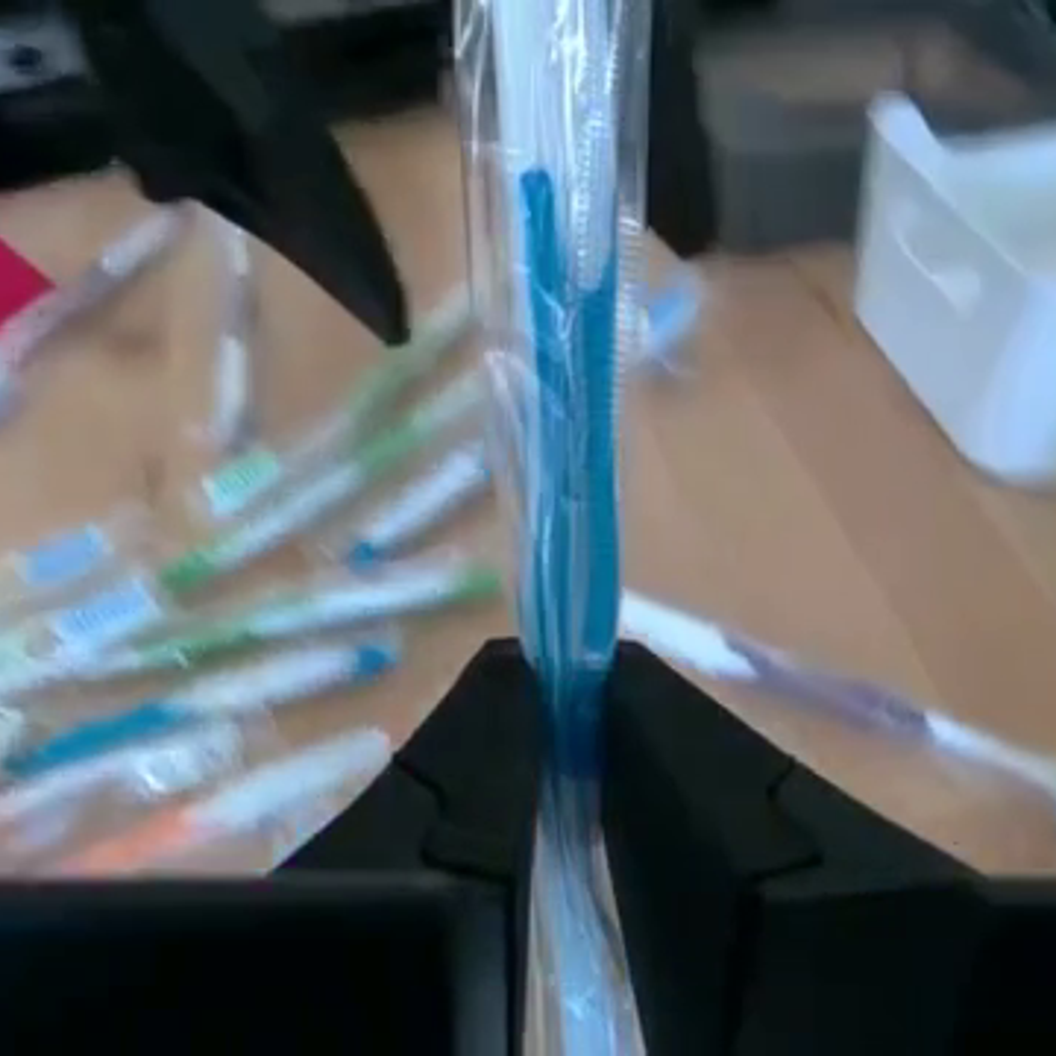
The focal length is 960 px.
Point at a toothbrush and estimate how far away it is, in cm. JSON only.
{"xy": [291, 676], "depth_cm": 29.6}
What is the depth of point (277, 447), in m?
0.37
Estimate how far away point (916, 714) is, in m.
0.27
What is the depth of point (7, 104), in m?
0.18
